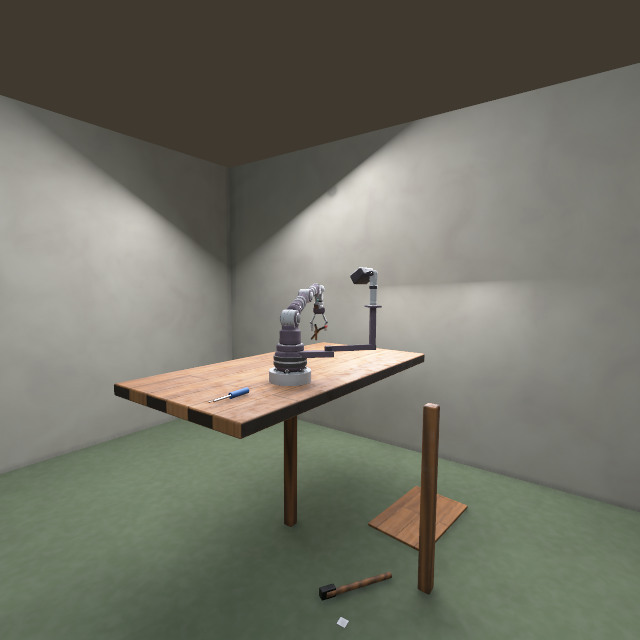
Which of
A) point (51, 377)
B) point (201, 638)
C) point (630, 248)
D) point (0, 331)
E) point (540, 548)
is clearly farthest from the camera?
point (51, 377)

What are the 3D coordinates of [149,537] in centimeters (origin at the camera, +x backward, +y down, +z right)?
(-177.2, 100.0, -78.4)

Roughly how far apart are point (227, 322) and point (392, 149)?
83.40 inches

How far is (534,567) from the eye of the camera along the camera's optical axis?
1.600 meters

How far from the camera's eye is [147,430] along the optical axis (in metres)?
3.065

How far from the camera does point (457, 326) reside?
2.481m

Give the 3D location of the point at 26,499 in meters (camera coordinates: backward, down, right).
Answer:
(-2.076, 0.967, -1.581)

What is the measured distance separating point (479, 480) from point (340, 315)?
145.3cm

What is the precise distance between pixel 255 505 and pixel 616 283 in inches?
86.82

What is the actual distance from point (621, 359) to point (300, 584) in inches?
74.85

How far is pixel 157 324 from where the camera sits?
123.09 inches

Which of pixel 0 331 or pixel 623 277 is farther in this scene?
pixel 0 331

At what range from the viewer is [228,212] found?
11.958ft

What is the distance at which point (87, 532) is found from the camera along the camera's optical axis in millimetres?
1805

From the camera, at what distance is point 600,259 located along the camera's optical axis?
2022 millimetres

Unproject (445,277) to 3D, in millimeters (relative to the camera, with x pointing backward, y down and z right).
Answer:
(-2505, -276, 815)

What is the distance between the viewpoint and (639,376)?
6.432 feet

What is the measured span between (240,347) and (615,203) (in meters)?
2.988

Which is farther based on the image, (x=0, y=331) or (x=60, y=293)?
(x=60, y=293)

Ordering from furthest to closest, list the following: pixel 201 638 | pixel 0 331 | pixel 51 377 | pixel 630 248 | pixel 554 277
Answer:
pixel 51 377
pixel 0 331
pixel 554 277
pixel 630 248
pixel 201 638

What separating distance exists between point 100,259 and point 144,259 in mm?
329

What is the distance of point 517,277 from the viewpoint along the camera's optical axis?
2.257 m

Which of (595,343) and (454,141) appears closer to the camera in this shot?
(595,343)
